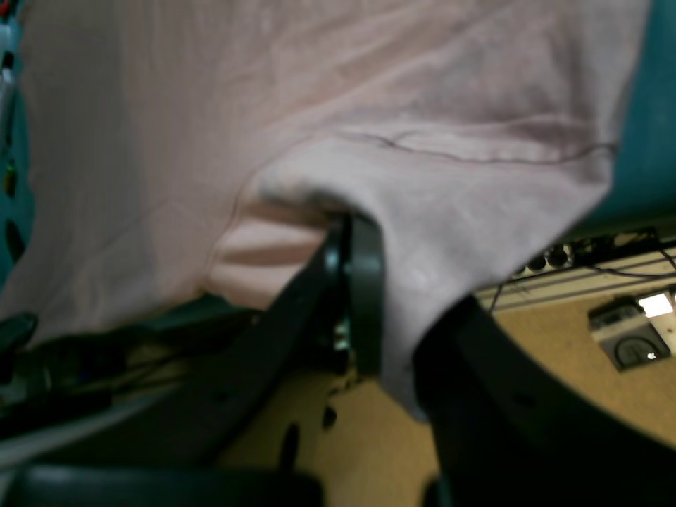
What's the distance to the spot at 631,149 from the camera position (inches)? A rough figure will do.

4

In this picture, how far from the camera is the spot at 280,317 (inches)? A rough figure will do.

3

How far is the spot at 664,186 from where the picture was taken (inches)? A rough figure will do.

4

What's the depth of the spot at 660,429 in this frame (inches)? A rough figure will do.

26

